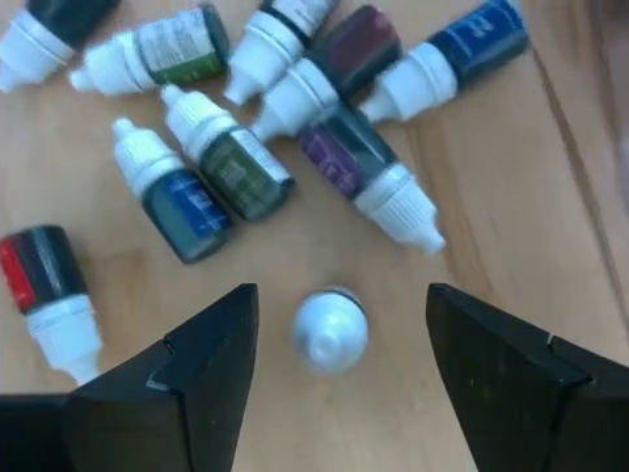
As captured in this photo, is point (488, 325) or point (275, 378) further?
point (275, 378)

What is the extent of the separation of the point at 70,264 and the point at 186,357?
7.7 cm

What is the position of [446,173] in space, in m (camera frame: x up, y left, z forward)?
(0.018, -0.039, 0.126)

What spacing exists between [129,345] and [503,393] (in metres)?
0.11

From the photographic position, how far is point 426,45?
0.12 metres

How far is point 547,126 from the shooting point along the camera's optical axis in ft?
0.41

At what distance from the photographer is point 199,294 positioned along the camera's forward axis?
0.13 m

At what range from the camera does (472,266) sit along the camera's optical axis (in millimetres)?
124

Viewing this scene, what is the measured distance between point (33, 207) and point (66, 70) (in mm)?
46

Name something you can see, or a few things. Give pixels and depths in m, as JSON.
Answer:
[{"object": "red-labelled bottle", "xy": [39, 281], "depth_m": 0.119}]

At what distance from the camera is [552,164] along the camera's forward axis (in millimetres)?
124

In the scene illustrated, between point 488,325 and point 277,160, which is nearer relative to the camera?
point 488,325

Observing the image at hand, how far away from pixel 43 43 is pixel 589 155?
165 mm

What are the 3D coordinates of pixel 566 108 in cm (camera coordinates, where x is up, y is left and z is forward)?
(3.7, -7.4, 12.4)

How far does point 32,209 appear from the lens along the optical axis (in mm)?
135

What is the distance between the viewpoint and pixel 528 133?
0.409ft

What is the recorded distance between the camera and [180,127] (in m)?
0.12
